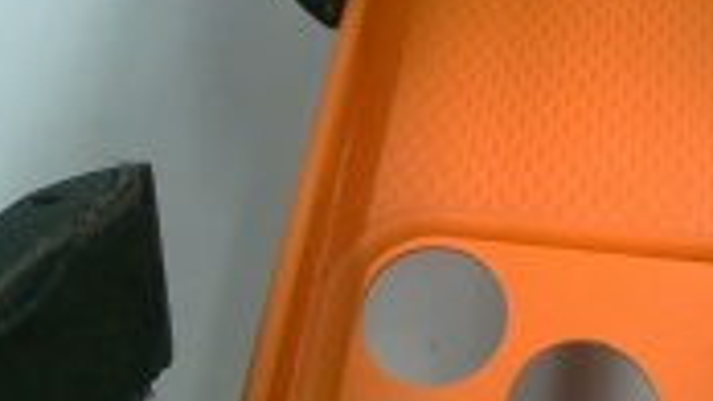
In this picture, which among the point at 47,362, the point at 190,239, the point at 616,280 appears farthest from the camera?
the point at 190,239

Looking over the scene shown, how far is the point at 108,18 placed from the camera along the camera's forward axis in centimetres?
22.4

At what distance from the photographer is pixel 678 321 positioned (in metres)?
0.096

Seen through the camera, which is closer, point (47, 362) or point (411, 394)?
point (47, 362)

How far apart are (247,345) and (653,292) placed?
108 mm

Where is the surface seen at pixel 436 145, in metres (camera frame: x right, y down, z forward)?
(0.010, -0.007, 0.111)

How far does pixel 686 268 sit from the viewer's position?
0.319 feet

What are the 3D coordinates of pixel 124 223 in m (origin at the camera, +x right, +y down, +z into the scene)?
(-0.020, 0.002, 0.084)

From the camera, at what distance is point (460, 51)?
0.379 ft

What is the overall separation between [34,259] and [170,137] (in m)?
0.138

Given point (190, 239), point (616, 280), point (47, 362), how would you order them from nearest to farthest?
point (47, 362)
point (616, 280)
point (190, 239)

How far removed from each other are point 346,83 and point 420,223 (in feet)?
0.062

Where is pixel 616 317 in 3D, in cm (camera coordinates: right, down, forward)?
(2.9, 1.3, 9.7)

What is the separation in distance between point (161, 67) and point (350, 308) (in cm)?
12.8

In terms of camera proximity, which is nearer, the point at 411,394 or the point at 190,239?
the point at 411,394

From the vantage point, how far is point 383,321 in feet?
0.611

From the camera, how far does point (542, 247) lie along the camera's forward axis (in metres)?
0.102

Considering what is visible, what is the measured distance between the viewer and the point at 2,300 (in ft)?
0.226

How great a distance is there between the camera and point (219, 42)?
0.714ft

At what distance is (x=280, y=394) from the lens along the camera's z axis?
0.323 ft

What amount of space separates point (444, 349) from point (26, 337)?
0.396 ft

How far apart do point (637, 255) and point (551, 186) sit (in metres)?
0.013
